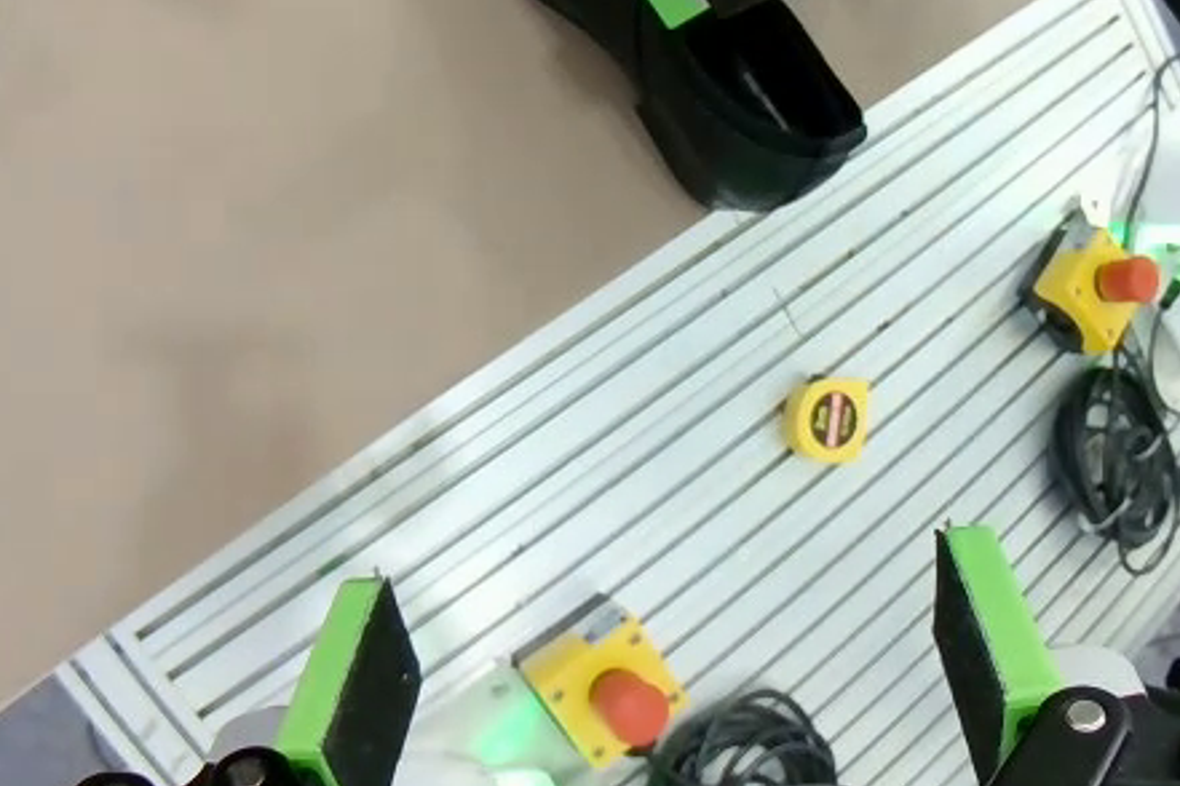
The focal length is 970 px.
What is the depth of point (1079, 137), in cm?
79.4
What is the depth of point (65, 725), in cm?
114.9
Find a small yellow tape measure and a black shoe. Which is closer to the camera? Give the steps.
Small yellow tape measure: at (828, 407), depth ≈ 65.9 cm
Black shoe: at (750, 118), depth ≈ 41.1 cm
Depths: 41.1 < 65.9
Answer: black shoe
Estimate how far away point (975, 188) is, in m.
0.743
